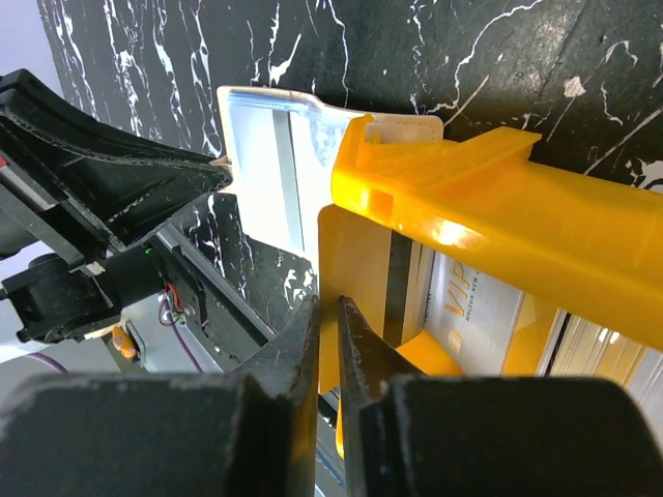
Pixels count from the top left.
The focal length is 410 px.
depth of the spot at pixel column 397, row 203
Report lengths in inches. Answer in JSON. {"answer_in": 3.4}
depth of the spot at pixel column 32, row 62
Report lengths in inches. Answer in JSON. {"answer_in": 21.1}
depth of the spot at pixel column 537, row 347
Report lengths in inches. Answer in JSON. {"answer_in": 5.2}
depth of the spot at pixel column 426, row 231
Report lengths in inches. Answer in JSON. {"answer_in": 3.3}
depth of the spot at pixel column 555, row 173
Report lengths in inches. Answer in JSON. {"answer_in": 5.0}
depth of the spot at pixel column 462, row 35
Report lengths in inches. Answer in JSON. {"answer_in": 5.6}
